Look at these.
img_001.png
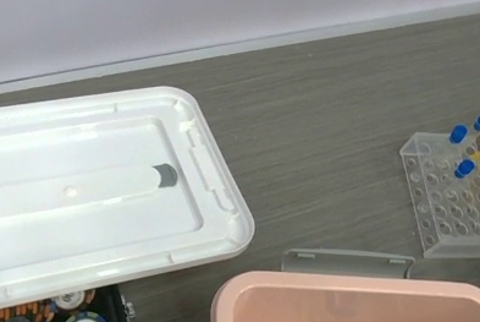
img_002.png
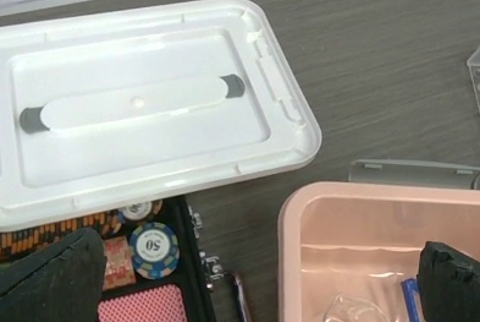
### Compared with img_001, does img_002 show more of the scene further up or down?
down

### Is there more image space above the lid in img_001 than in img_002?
yes

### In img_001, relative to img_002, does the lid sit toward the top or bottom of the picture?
bottom

